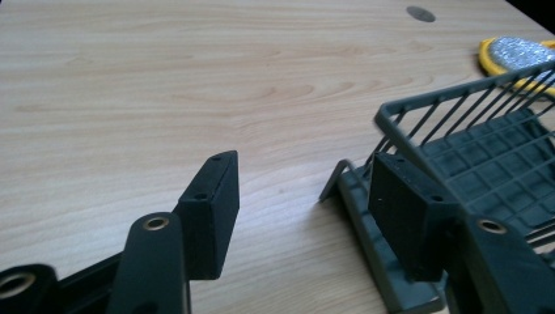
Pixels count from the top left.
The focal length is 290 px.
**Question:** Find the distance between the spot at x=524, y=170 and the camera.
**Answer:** 22.1 centimeters

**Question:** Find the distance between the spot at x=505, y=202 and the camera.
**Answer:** 20.0 centimeters

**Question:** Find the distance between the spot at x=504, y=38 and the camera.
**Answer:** 38.2 centimeters

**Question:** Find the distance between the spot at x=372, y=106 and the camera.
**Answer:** 30.2 centimeters

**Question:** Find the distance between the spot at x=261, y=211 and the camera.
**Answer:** 21.1 centimeters

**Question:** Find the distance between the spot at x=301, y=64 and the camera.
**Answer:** 32.4 centimeters

